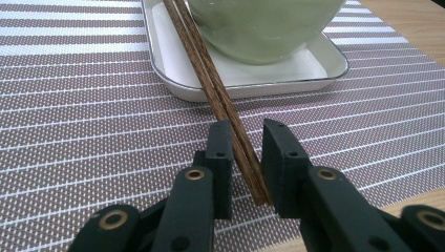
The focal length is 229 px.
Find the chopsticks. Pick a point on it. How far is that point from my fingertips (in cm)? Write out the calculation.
Where the fingertips would meet: at (242, 141), depth ≈ 11.4 cm
Chopsticks: at (210, 79), depth ≈ 13.7 cm
Forward = object depth - fingertip depth = 13.7 - 11.4 = 2.3 cm
Right of the fingertips ≈ -1.7 cm
Down from the fingertips ≈ -3.6 cm
Distance = √(forward² + right² + down²) = √(2.3² + (-1.7)² + (-3.6)²) = 4.6 cm
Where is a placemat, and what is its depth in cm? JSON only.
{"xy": [79, 105], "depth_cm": 13.6}
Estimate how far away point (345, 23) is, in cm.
26.9
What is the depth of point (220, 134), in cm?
9.0
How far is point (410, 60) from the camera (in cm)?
24.3
